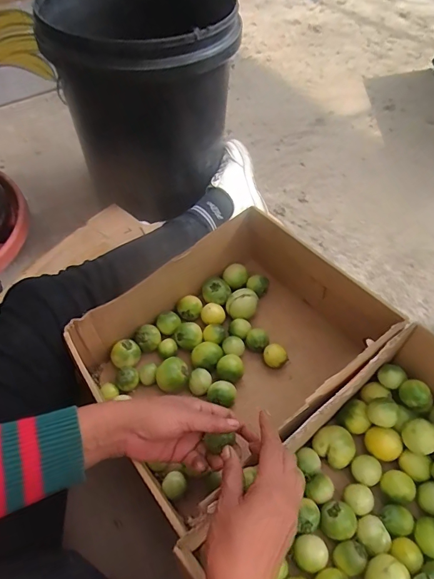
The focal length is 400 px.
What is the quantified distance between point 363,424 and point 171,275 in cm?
30.4

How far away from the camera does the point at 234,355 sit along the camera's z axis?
21.48 inches

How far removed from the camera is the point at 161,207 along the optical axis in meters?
0.806

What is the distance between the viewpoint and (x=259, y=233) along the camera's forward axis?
1.878ft

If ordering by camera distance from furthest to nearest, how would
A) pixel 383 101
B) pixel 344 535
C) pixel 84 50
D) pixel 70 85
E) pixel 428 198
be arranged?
pixel 383 101 > pixel 428 198 > pixel 70 85 > pixel 84 50 > pixel 344 535

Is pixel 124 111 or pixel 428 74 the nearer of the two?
pixel 124 111

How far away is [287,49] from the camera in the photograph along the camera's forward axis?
4.127 feet

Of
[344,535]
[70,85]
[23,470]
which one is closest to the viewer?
[23,470]

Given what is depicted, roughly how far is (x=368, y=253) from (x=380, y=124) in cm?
45.1

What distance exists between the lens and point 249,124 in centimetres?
105.3

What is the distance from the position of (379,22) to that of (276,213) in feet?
3.335

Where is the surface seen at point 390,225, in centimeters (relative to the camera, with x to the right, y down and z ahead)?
(36.9, -13.6, 86.2)

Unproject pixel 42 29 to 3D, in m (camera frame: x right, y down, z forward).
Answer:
(-0.247, -0.367, 0.576)

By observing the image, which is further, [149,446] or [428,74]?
[428,74]

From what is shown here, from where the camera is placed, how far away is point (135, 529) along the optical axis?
1.623 ft

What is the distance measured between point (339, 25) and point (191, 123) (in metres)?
1.065

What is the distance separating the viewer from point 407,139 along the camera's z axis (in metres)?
1.029

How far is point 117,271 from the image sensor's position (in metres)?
0.589

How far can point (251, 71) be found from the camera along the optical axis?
1.215 metres

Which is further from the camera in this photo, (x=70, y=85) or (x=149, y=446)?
(x=70, y=85)

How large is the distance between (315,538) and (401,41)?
4.804 feet

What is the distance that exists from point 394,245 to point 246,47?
0.825 m

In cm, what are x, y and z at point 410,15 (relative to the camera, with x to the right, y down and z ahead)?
(67.2, -94.8, 142.2)
